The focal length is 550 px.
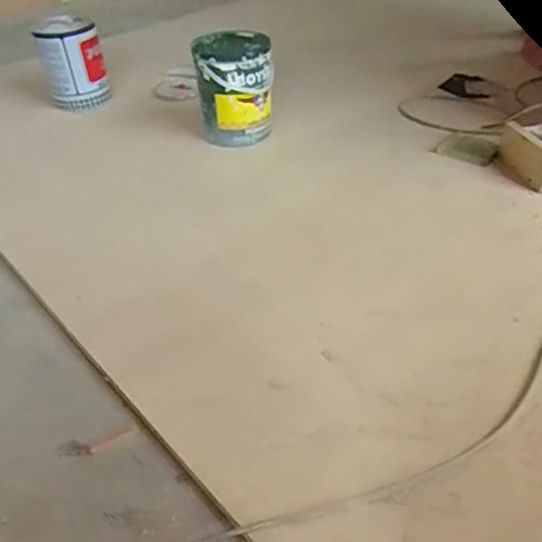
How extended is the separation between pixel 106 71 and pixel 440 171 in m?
0.862

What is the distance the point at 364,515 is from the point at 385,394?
164 mm

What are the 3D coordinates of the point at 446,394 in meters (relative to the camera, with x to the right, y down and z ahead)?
(0.216, 0.152, 0.677)

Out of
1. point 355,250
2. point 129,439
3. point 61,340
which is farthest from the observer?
point 355,250

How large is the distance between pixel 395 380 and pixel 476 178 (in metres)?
0.583

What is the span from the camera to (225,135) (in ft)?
3.989

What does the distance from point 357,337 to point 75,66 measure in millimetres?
1026

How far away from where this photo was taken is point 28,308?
856mm

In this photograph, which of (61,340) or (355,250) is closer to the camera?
(61,340)

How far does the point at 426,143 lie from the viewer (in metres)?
1.211

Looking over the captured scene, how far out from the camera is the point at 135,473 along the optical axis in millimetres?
656

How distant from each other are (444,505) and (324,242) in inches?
18.92

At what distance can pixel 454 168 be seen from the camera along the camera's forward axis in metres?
1.146

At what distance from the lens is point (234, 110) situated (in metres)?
1.171

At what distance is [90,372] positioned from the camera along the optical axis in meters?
0.780

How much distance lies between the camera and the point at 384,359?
735 mm

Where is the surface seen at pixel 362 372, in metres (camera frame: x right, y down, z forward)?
(0.121, 0.134, 0.728)

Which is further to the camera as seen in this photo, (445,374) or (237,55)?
(237,55)

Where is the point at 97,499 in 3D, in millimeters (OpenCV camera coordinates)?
(-204, 269, 644)

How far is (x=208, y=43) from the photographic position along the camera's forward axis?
111.4 cm

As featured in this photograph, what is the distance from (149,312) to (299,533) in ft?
1.593

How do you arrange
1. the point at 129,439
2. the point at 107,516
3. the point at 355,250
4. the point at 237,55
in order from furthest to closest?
the point at 237,55, the point at 355,250, the point at 129,439, the point at 107,516

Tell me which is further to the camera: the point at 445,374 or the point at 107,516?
the point at 445,374
